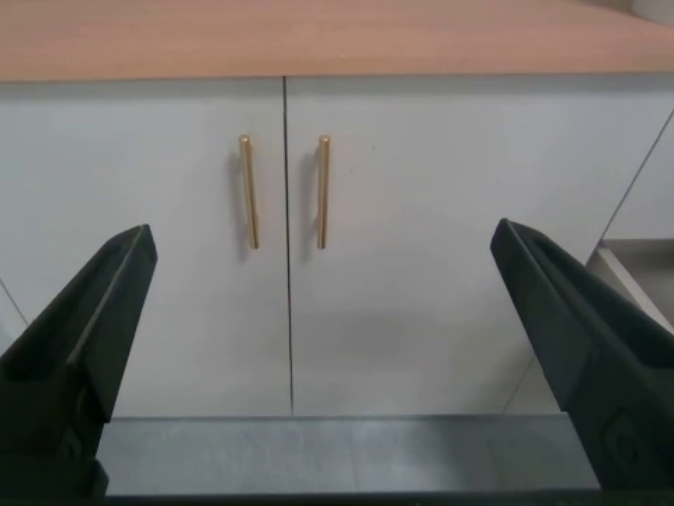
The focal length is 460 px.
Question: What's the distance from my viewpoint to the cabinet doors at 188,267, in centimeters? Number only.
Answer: 59.2

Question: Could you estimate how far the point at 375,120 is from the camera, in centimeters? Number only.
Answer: 47.5

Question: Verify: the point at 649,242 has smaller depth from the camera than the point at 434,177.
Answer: no

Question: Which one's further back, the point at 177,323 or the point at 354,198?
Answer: point at 177,323

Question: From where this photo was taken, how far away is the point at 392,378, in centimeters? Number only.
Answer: 82.9

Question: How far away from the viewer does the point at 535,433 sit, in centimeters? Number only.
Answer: 102.5

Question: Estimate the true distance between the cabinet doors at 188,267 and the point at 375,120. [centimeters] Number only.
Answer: 30.7

